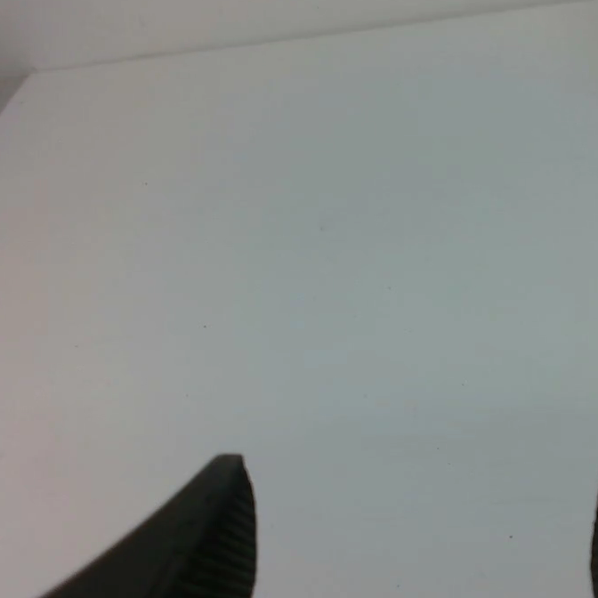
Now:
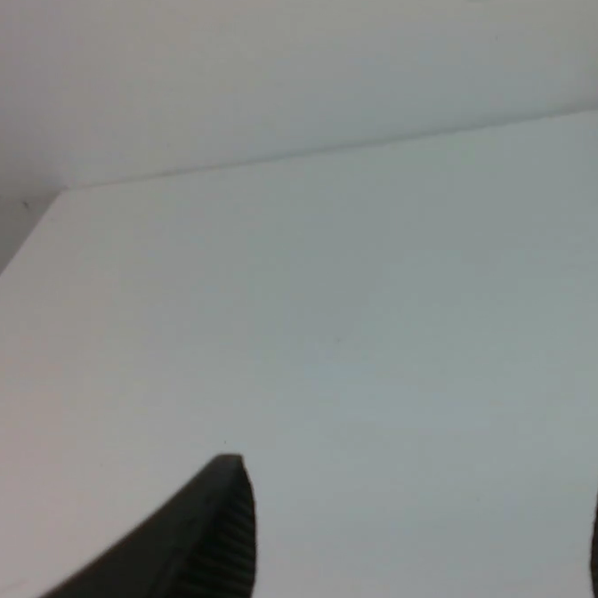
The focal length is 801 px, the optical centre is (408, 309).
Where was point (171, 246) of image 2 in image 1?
[146, 132]
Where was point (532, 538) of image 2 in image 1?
[517, 428]
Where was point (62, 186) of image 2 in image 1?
[31, 68]
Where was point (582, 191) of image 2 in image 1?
[578, 83]
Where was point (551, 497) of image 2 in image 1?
[537, 389]
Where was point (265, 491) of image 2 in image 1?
[246, 379]
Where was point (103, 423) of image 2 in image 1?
[78, 309]
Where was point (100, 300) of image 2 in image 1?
[72, 186]
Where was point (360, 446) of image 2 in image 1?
[344, 336]
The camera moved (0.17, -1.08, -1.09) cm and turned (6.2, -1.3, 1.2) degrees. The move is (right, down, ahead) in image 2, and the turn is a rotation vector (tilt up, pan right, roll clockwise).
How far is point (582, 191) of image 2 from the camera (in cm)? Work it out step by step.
Same point in image 1: (578, 83)
Lens distortion: small
Corrected for the turn = (578, 83) rotated by (-6.2, 1.3, -1.2) degrees = (589, 170)
Shift in y = 170 - 191 = -21 px
Pixels from centre = 170 - 309 = -139 px
Depth = (focal length * move down - pixels from centre * move ahead) / shift = (801 * (-1.08) - (-139) * (-1.09)) / (-21) = (-865.08 - 151.51) / (-21) = -1016.59 / (-21) = 48.4 cm
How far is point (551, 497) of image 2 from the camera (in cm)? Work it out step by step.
Same point in image 1: (537, 389)
Lens distortion: small
Corrected for the turn = (537, 389) rotated by (-6.2, 1.3, -1.2) degrees = (561, 475)
Shift in y = 475 - 497 = -22 px
Pixels from centre = 475 - 309 = 166 px
Depth = (focal length * move down - pixels from centre * move ahead) / shift = (801 * (-1.08) - 166 * (-1.09)) / (-22) = (-865.08 - (-180.94)) / (-22) = -684.14 / (-22) = 31.1 cm
